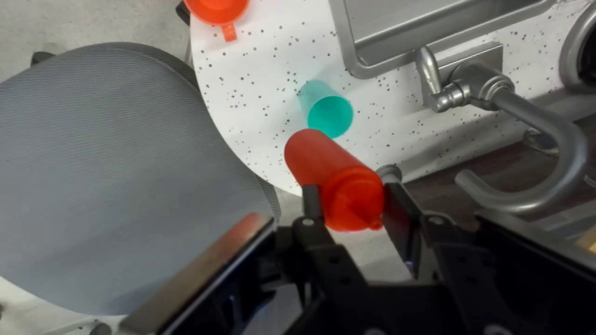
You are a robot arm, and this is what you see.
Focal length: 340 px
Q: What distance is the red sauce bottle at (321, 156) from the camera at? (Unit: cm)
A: That's 18.6 centimeters.
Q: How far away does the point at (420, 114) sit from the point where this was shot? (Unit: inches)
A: Approximately 16.7 inches.
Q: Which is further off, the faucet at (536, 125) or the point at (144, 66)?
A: It would be the point at (144, 66).
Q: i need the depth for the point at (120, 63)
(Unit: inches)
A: Estimated at 17.1 inches.
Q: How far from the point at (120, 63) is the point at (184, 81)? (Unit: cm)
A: Around 8.0 centimeters, point to point.
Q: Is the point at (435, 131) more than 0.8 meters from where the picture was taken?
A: No
